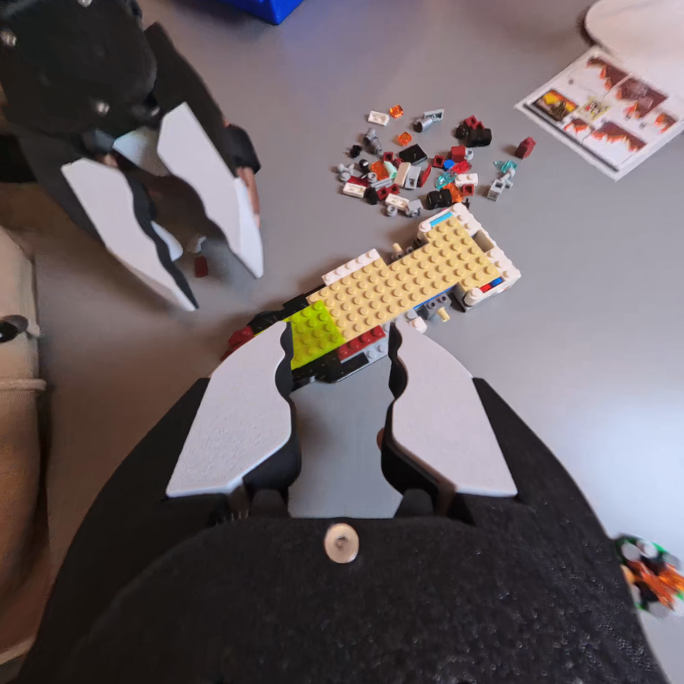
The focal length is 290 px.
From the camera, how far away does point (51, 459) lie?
19.8 cm

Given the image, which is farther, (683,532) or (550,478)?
(683,532)

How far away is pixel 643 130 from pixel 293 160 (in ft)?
0.86

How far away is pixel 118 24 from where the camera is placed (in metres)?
0.13

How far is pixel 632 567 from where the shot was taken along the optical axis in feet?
0.47

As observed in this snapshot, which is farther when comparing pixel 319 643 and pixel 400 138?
pixel 400 138

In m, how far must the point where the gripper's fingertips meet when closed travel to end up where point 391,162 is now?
0.17

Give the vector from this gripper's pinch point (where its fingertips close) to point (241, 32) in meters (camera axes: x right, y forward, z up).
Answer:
(-0.104, 0.153, 0.312)

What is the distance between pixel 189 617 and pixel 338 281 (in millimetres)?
169

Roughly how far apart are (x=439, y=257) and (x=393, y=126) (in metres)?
0.14

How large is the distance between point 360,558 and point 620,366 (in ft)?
0.68

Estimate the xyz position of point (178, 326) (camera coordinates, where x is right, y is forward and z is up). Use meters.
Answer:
(-0.123, 0.216, 0.012)

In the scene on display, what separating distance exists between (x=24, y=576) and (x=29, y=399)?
0.11 metres

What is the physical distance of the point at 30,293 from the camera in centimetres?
23.1

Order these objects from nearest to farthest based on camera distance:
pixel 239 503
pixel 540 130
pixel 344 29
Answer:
pixel 239 503, pixel 540 130, pixel 344 29

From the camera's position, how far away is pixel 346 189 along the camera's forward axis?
8.83 inches

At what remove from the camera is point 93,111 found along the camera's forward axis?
142 mm

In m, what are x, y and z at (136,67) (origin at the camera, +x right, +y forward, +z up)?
(-0.099, 0.139, 0.133)

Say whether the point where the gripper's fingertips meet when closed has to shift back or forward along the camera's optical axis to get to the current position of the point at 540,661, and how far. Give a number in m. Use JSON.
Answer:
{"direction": "back", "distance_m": 0.106}

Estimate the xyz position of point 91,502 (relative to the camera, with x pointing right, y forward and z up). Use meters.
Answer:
(-0.164, 0.188, -0.105)

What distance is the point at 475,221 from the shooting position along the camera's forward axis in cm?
18.8

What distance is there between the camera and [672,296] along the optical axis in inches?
7.07

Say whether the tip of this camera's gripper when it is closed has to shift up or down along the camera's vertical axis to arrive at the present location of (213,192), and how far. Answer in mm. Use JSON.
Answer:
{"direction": "up", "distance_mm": 75}

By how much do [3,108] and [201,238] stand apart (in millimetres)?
110

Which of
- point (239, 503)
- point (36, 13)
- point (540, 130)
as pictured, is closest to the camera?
point (239, 503)

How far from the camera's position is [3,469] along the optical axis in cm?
16.3

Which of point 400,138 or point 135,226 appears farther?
point 400,138
